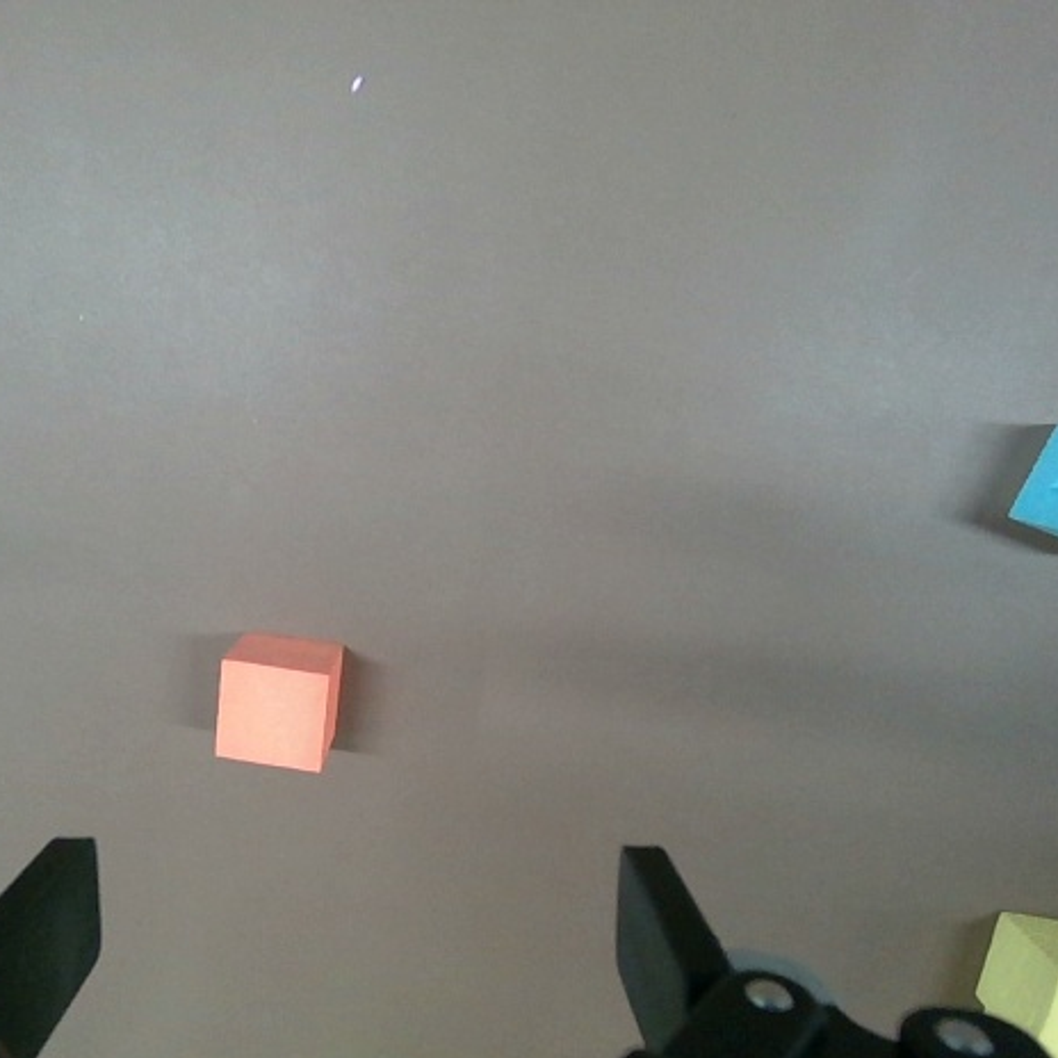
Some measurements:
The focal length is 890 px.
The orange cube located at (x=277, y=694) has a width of 3 inches.
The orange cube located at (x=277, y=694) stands 2 inches high.
